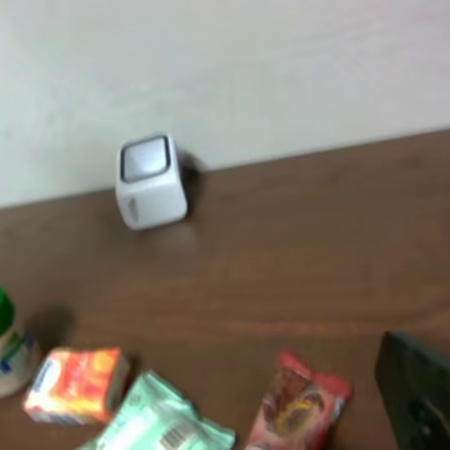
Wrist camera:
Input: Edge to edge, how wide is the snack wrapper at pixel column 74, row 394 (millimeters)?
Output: The snack wrapper at pixel column 74, row 394 is roughly 74 millimetres across.
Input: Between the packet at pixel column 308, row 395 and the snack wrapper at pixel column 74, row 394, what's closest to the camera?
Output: Of the snack wrapper at pixel column 74, row 394 and the packet at pixel column 308, row 395, the one nearer the lens is the packet.
